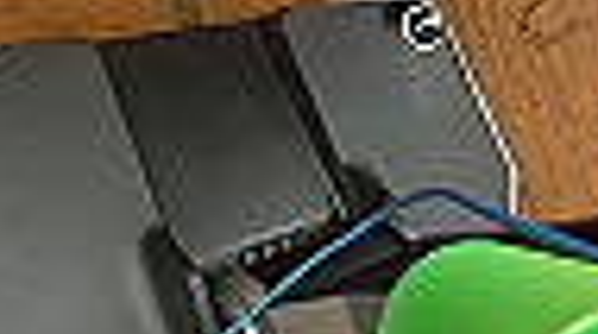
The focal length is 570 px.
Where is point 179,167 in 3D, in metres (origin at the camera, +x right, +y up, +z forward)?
(-0.107, 0.000, 0.517)

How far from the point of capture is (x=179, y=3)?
856mm

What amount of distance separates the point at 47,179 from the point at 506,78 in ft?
3.121

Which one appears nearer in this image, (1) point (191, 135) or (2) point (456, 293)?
(2) point (456, 293)

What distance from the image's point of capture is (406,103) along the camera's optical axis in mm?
645

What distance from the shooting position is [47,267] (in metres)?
0.430

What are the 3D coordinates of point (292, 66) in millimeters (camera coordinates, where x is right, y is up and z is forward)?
(-6, 104, 597)

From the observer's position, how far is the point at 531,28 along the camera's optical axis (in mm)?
1214

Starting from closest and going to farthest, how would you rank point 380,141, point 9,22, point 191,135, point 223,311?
1. point 223,311
2. point 191,135
3. point 380,141
4. point 9,22

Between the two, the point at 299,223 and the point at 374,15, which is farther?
the point at 374,15

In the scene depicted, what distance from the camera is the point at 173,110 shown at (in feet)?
1.761

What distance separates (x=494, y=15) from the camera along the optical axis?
1.167 m

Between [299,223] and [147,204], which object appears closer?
[147,204]

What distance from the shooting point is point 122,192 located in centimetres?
46.2

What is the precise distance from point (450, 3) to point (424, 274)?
1037 mm

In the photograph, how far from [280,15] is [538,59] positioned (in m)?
0.795

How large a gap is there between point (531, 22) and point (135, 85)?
3.196 feet

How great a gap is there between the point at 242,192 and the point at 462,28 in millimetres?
748

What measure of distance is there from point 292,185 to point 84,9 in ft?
1.405

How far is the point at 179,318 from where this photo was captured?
1.436ft

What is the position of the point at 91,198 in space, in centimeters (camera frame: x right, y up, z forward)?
(-16.3, -2.5, 45.3)

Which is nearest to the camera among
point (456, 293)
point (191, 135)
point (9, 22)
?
point (456, 293)

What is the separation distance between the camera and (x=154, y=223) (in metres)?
0.461
